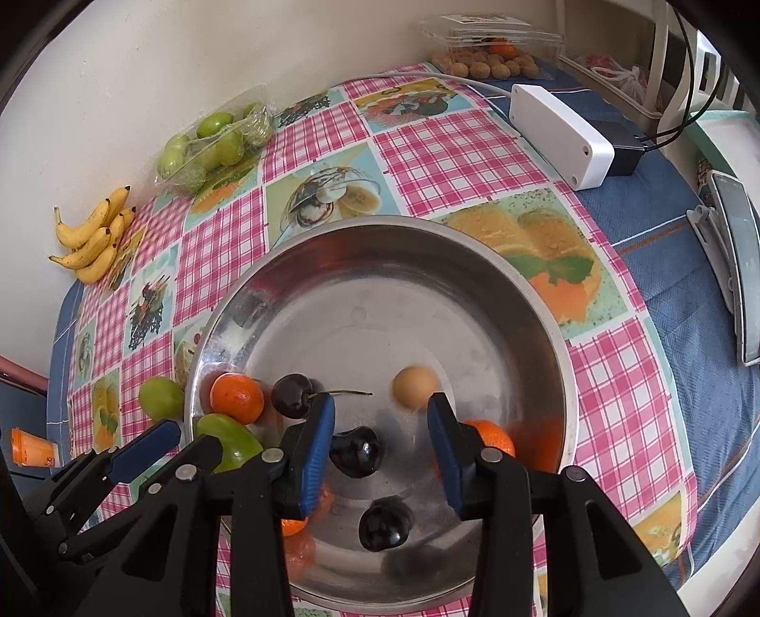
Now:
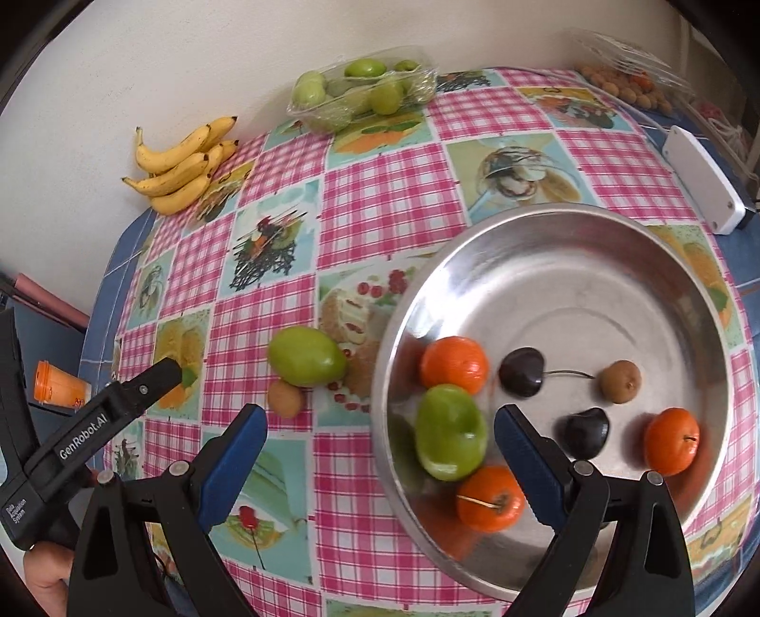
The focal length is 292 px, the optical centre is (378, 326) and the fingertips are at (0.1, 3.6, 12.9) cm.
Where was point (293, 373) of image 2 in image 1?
[153, 413]
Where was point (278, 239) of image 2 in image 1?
[153, 303]
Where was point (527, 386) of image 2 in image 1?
[290, 410]
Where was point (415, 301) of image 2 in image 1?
[204, 349]
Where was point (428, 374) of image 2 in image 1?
[213, 407]
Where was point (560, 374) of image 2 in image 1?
[332, 394]
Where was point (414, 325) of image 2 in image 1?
[213, 366]
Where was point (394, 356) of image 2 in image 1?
[195, 395]
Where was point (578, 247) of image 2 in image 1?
[353, 263]
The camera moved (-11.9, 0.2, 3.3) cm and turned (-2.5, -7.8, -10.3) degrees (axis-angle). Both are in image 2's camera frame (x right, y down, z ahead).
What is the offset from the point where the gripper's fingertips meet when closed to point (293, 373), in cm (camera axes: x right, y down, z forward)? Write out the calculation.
In image 1: (153, 413)
Lens distortion: too large to triangulate
Depth ≈ 17.8 cm
Right of the camera ≈ -5.4 cm
Down from the camera ≈ 3.0 cm
From the fingertips = (right, down, depth) - fingertips = (-5.4, 3.0, 17.8) - (0.1, 3.6, 12.9) = (-5.5, -0.6, 4.9) cm
Between the fingers? no
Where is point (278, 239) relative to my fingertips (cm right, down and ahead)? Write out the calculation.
In image 1: (153, 303)
Lens distortion: too large to triangulate
Depth ≈ 26.9 cm
Right of the camera ≈ -9.9 cm
Down from the camera ≈ -8.7 cm
From the fingertips = (right, down, depth) - fingertips = (-9.9, -8.7, 26.9) - (0.1, 3.6, 12.9) = (-10.0, -12.3, 14.0) cm
Between the fingers? no
